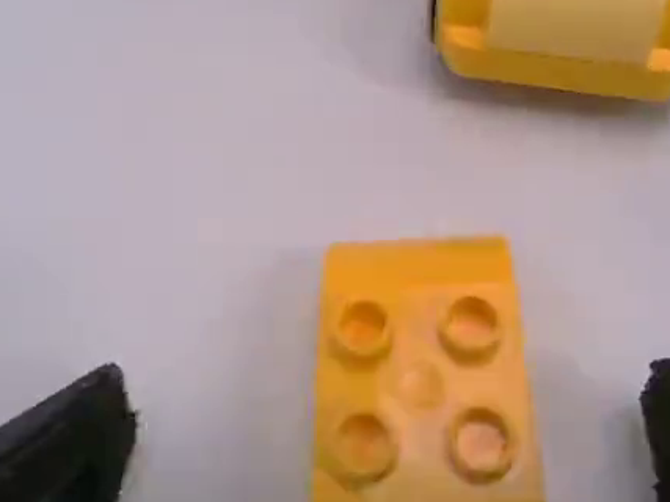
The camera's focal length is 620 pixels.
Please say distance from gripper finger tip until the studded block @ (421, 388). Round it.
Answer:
1 cm
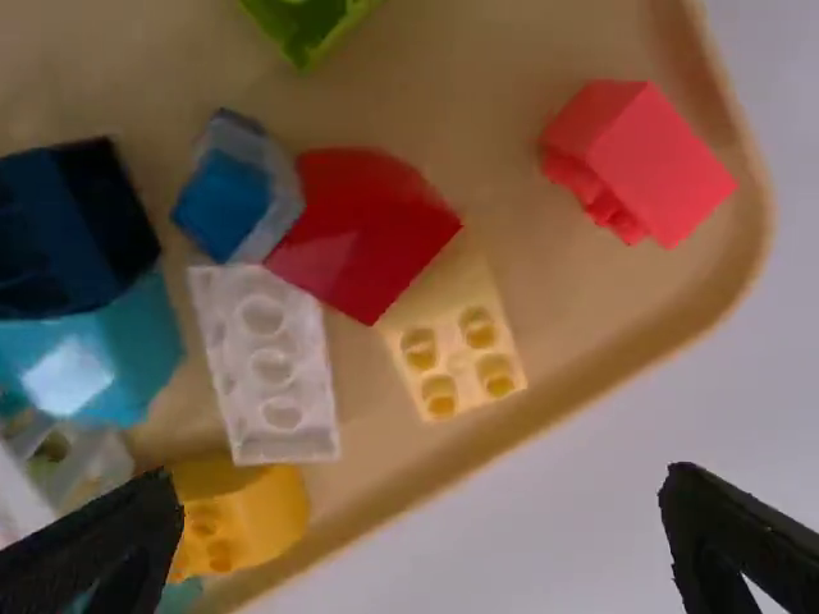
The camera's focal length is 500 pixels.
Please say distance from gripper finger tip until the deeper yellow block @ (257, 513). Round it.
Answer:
9 cm
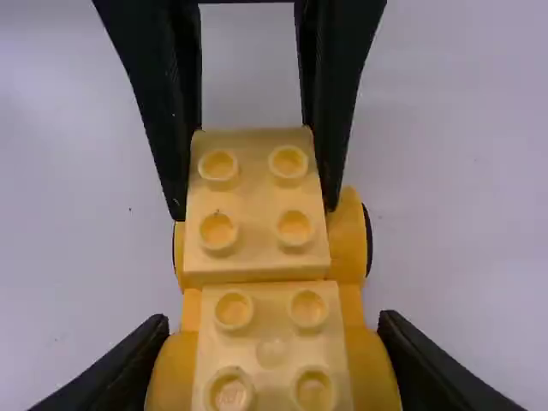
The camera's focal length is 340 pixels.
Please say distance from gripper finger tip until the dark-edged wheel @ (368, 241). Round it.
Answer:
4 cm
